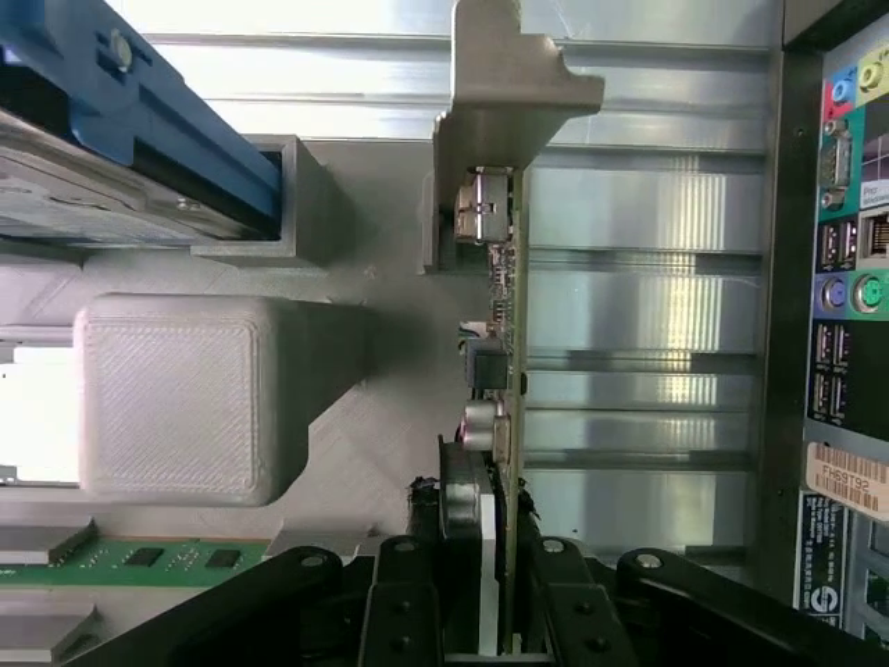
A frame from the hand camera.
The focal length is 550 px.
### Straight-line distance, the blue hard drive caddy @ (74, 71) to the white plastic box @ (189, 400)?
approximately 1.9 inches

